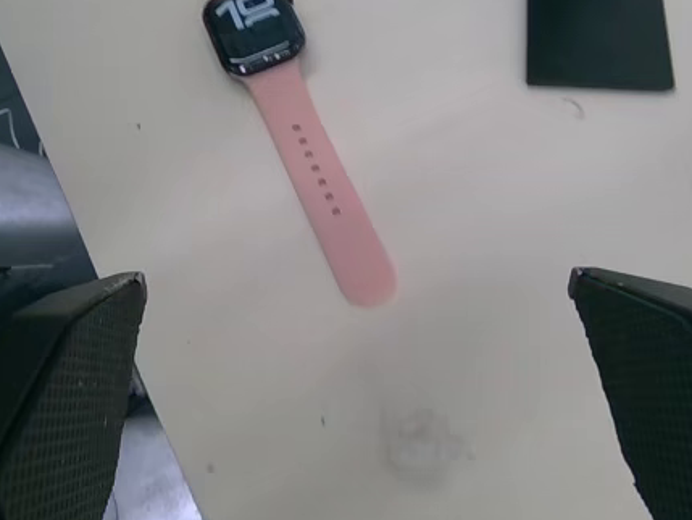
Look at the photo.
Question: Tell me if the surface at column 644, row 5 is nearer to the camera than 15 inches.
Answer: yes

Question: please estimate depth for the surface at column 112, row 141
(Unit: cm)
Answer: 23.8 centimetres

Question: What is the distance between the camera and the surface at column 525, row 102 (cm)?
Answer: 24.2 centimetres

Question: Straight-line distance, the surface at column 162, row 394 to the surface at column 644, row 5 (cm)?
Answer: 23.7 centimetres

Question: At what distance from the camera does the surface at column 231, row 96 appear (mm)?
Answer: 244 millimetres

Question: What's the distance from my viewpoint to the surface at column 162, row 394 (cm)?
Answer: 20.5 centimetres

